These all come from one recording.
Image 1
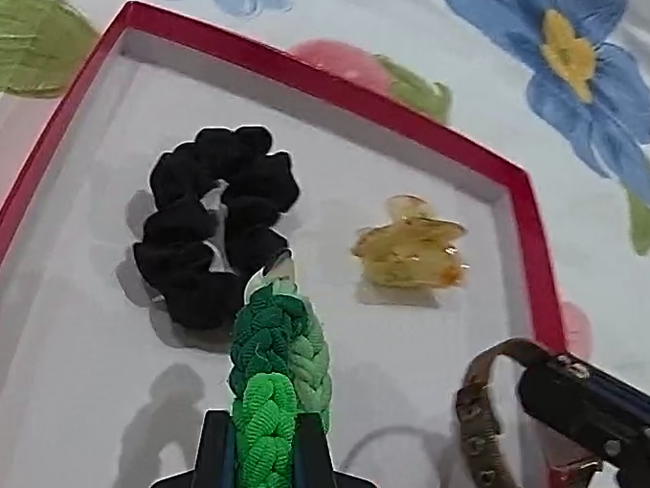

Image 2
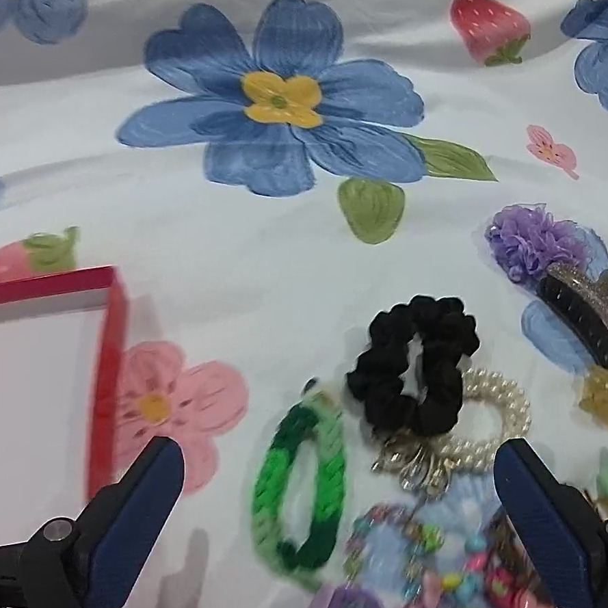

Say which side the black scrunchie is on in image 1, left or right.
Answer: left
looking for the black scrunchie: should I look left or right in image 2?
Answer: right
